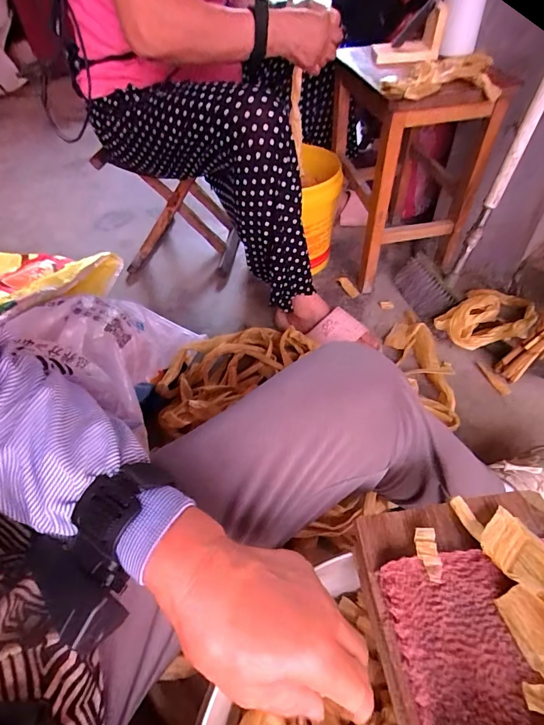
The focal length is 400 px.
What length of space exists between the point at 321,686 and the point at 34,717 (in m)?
0.146

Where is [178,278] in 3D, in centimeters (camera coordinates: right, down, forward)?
(-25.7, -23.0, 109.5)

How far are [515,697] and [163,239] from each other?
3.707 ft

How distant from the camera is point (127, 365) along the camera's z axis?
67.0 centimetres

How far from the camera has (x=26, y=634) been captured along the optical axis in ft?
0.771

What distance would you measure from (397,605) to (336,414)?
137 millimetres

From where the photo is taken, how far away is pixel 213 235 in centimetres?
108.7

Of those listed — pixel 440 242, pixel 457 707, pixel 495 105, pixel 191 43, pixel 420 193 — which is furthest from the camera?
pixel 420 193

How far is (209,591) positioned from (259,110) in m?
0.600

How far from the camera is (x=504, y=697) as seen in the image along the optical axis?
24.1 centimetres

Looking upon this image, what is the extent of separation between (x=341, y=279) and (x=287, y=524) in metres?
0.774

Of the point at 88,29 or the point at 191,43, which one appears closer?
the point at 191,43

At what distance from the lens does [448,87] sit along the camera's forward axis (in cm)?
67.7

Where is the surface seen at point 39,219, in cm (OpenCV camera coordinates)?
(-73.8, -45.3, 126.7)

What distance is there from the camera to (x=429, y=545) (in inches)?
11.71

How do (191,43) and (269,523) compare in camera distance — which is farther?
(191,43)

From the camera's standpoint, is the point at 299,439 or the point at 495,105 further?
the point at 495,105

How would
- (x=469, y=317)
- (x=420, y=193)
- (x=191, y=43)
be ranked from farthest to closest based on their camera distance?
1. (x=420, y=193)
2. (x=469, y=317)
3. (x=191, y=43)

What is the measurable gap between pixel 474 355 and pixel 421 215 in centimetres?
50.7

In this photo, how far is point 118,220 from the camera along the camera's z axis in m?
1.227

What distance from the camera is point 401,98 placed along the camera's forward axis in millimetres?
661

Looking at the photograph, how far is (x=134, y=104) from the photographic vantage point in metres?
0.707

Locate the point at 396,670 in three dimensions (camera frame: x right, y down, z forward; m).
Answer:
(0.080, 0.198, 0.257)
